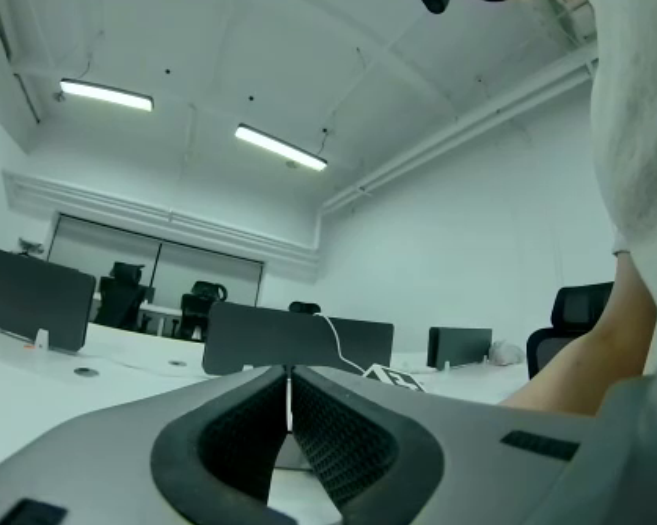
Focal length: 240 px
[request] Tell me how much more distant the surface at [241, 181] is than the surface at [135, 205].
(a) 5.11 m
(b) 0.57 m
(c) 2.46 m
(d) 1.18 m
[reply] (d) 1.18 m
[request] Quick one: depth of the surface at [464, 217]?
(a) 2.36 m
(b) 1.55 m
(c) 5.45 m
(d) 3.59 m
[reply] (a) 2.36 m
[request] Compute the depth of the surface at [110, 209] in camera coordinates.
(a) 2.44 m
(b) 5.36 m
(c) 1.11 m
[reply] (a) 2.44 m
[request] is the surface at [308, 283] nearer to camera compared to the surface at [472, 190]
(a) No
(b) Yes
[reply] (a) No
